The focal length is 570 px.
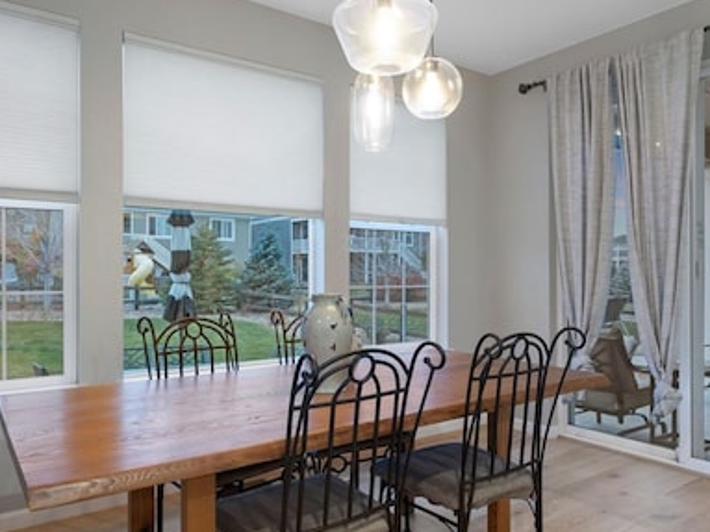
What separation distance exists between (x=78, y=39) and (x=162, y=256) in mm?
1191

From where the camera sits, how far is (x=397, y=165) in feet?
13.8

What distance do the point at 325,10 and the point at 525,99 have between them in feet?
5.75

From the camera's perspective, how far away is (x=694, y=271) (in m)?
3.50

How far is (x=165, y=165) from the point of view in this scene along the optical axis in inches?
127

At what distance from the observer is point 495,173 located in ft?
15.5

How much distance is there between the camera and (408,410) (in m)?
1.89

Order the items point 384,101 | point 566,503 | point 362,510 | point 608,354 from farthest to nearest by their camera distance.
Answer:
1. point 608,354
2. point 566,503
3. point 384,101
4. point 362,510

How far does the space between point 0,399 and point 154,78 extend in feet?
6.38

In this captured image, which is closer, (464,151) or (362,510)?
(362,510)

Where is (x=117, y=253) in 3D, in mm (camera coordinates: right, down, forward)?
(-1255, -66, 3054)

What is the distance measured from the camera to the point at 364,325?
4.14 m

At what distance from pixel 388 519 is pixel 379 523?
0.15ft

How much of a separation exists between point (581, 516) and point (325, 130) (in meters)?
2.72

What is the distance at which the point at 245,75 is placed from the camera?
353 centimetres

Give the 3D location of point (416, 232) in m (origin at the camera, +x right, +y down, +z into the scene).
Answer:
(0.48, -0.26, 4.49)

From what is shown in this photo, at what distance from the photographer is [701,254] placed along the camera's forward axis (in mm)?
3523

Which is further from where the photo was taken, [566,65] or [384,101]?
[566,65]

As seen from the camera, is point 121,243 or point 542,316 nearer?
point 121,243

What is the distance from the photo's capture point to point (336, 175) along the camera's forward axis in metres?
3.85

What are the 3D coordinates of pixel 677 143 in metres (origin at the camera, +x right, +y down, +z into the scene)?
(1.93, -0.73, 3.41)

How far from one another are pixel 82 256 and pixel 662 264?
3.34 m

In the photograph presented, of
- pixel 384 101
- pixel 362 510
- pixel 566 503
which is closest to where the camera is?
pixel 362 510
